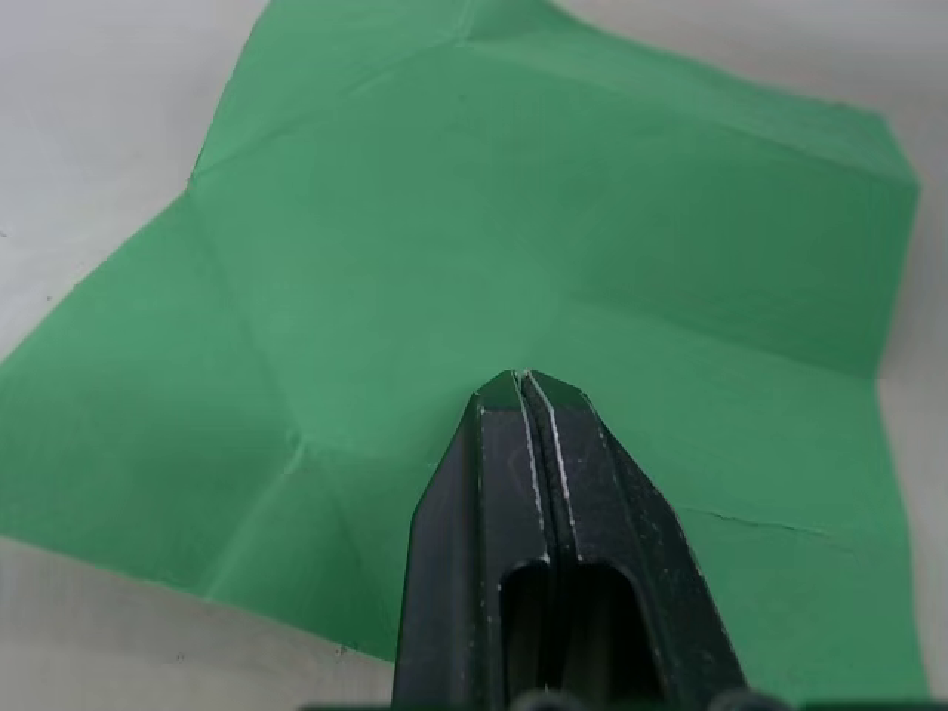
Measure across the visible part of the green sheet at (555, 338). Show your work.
True size ≈ 15.5 cm
Edge pixels: (75, 289), (874, 372)
Apparent size = √((874 − 75)² + (372 − 289)²) = 803 px
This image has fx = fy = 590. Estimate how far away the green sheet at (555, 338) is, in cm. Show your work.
Depth = focal length × true size / apparent size = 590 × 15.5 / 803 = 11.4 cm
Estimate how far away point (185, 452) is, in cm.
9.0
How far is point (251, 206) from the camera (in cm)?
11.3
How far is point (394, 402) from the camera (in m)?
0.10
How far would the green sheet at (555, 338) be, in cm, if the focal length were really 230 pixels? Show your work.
Depth = focal length × true size / apparent size = 230 × 15.5 / 803 = 4.4 cm
